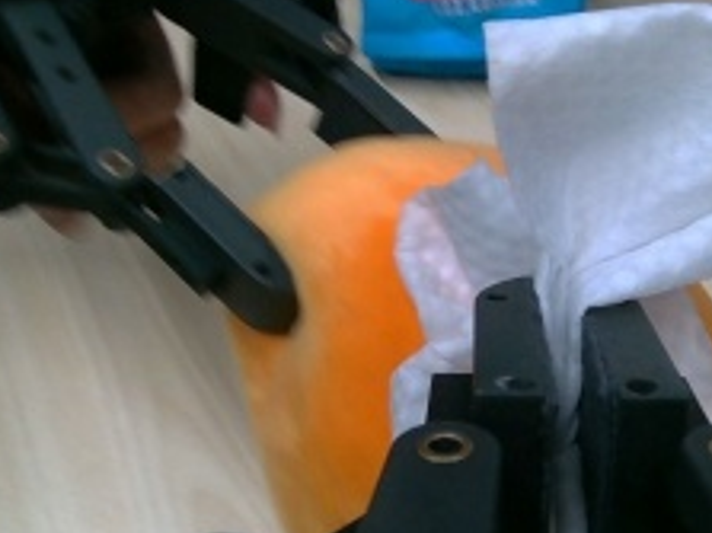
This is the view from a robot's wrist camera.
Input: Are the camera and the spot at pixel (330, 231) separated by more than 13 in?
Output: No.
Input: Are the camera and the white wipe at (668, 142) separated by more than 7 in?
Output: No.
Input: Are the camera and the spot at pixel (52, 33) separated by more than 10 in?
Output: No.
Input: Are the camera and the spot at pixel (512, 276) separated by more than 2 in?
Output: Yes.
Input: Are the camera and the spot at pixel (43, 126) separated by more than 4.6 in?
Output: Yes.
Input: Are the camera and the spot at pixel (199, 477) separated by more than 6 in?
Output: Yes.
